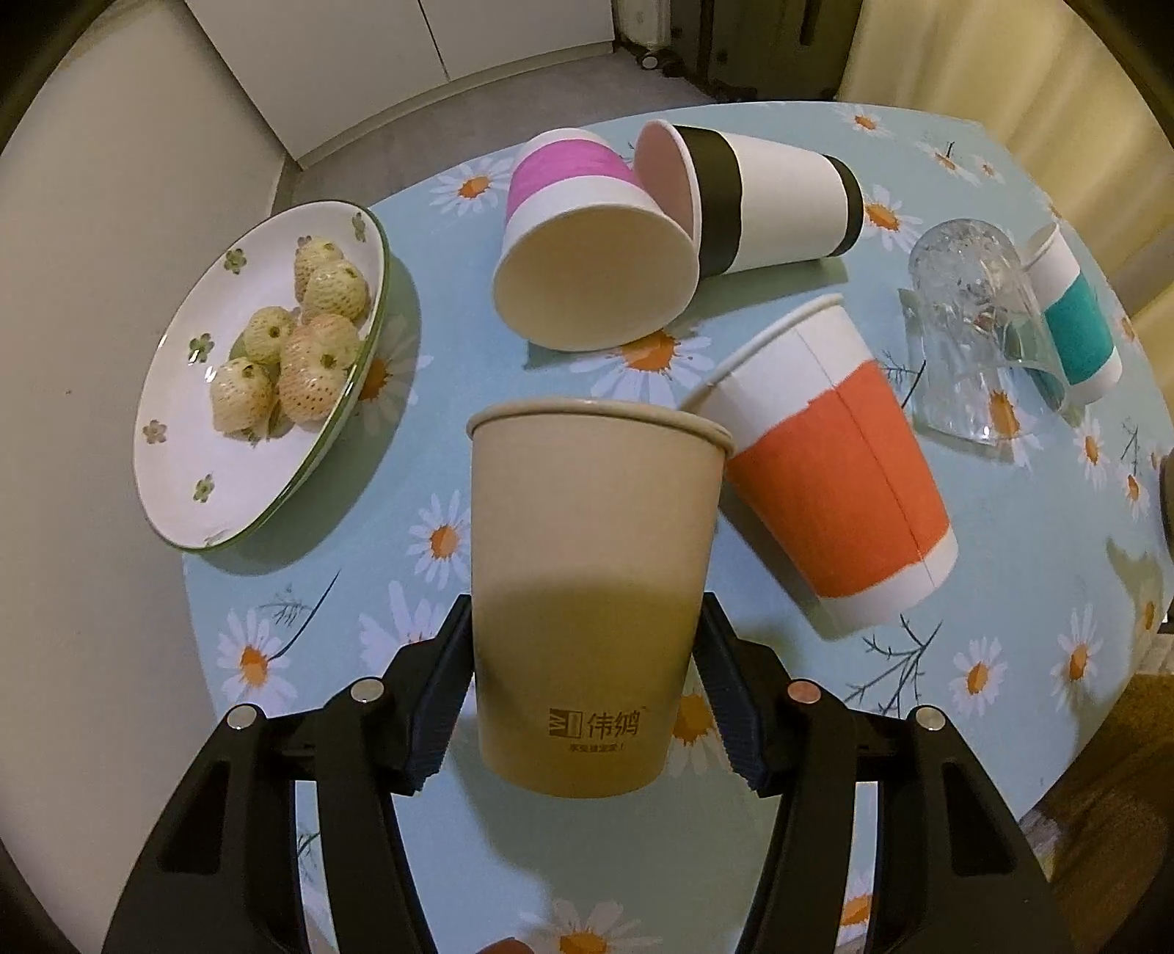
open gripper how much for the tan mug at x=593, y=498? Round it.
5 centimetres
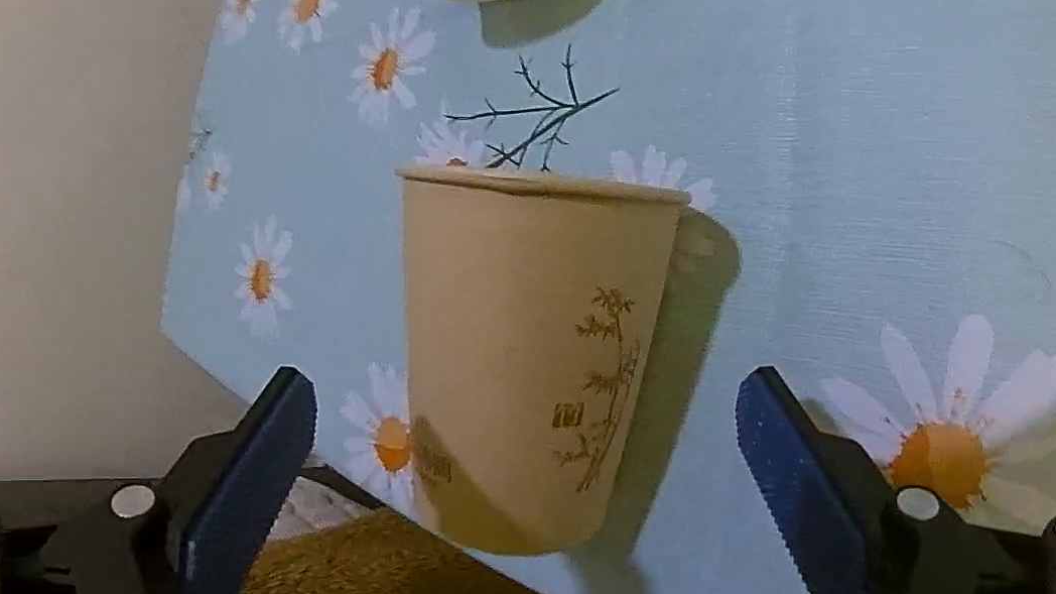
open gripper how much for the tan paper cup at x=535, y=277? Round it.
5 centimetres
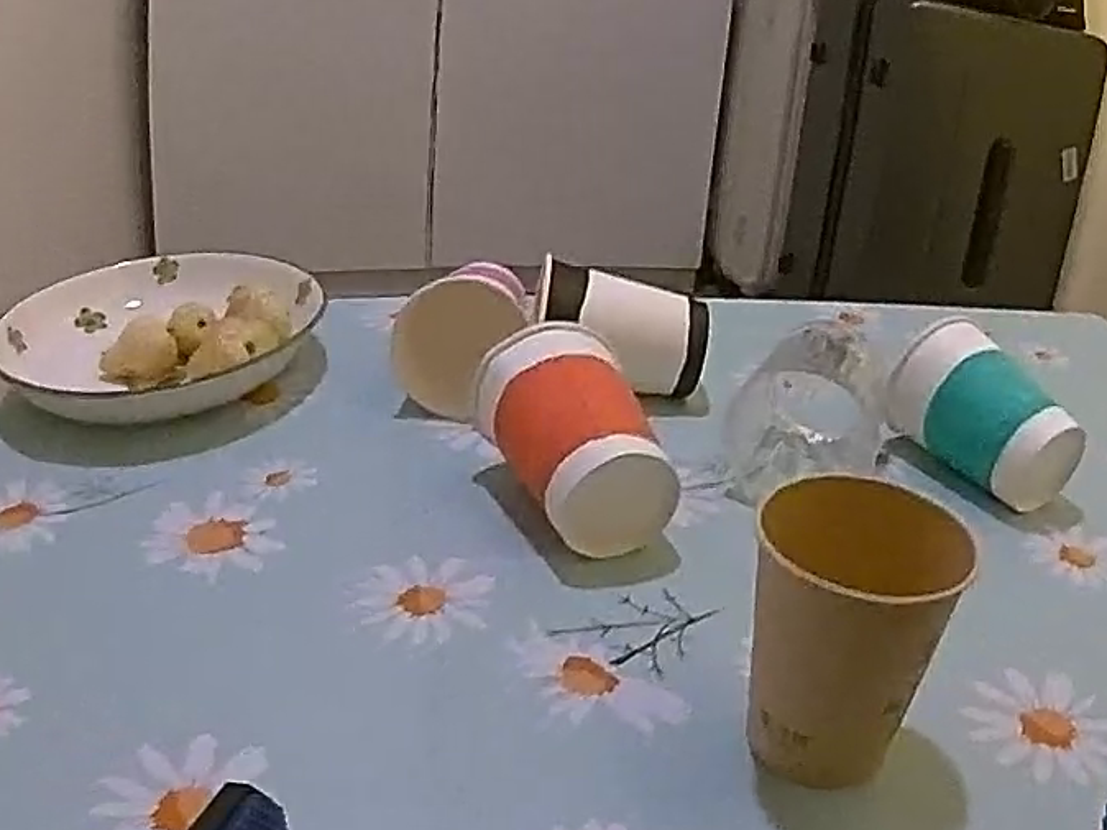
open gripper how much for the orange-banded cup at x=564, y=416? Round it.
6 centimetres
